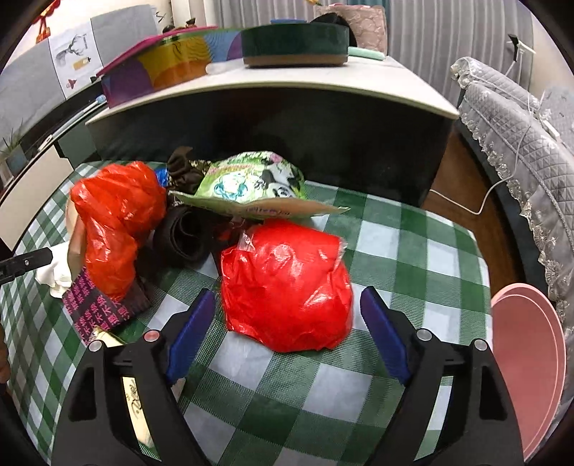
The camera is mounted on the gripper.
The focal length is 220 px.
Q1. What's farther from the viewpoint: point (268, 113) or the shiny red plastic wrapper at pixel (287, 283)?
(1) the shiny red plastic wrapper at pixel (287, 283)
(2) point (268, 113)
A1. (2) point (268, 113)

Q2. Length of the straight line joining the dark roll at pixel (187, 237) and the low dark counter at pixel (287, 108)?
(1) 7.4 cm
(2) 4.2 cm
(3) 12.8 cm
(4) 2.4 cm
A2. (3) 12.8 cm

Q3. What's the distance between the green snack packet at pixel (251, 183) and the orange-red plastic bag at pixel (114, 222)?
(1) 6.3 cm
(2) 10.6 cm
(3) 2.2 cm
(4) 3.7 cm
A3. (2) 10.6 cm

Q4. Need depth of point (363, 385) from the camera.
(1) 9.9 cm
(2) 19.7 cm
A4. (1) 9.9 cm

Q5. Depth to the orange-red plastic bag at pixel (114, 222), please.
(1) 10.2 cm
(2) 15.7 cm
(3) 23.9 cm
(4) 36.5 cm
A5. (1) 10.2 cm

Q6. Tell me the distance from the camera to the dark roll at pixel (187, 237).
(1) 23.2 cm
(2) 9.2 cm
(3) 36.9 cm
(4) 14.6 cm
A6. (4) 14.6 cm

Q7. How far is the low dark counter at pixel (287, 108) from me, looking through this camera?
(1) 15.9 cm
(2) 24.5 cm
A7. (1) 15.9 cm

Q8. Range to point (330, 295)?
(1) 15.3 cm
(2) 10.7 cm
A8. (2) 10.7 cm

